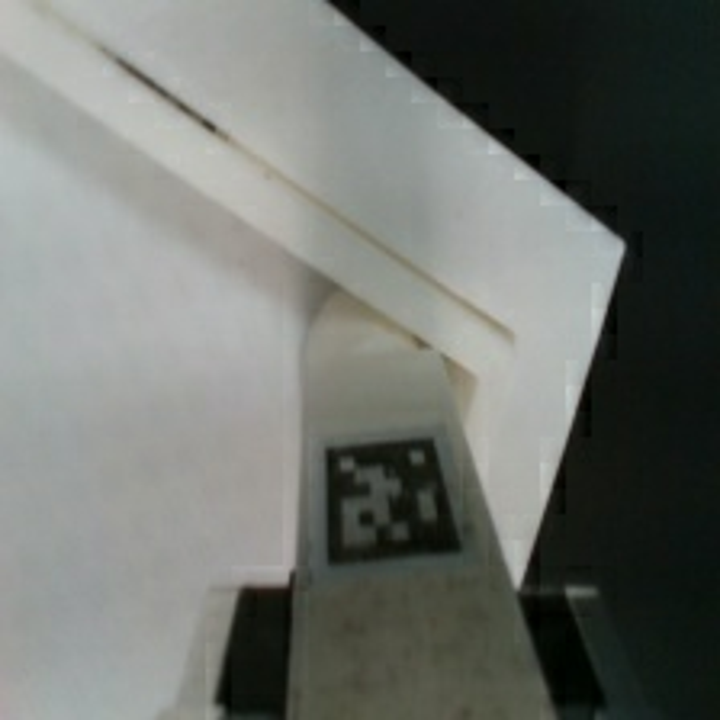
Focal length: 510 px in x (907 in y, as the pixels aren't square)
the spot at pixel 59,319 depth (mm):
129
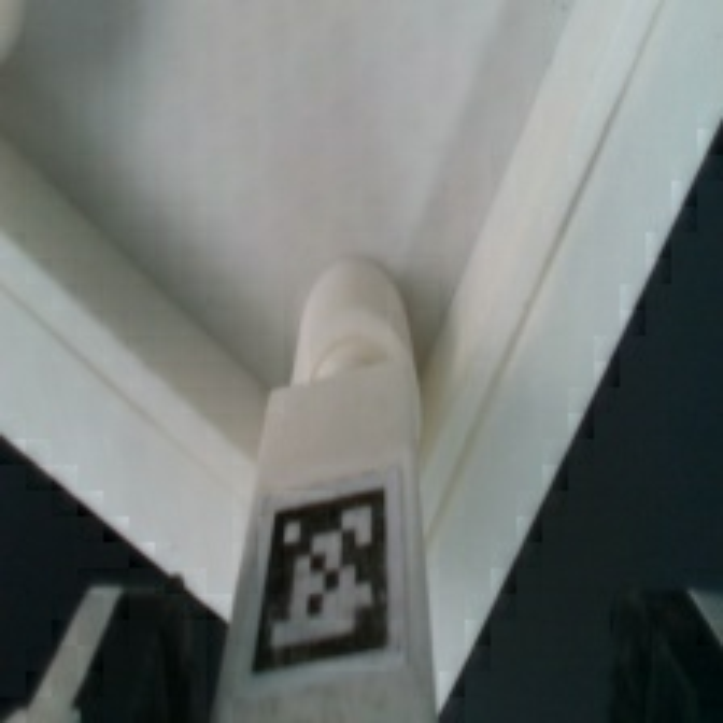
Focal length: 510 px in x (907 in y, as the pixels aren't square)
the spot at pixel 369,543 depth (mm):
82
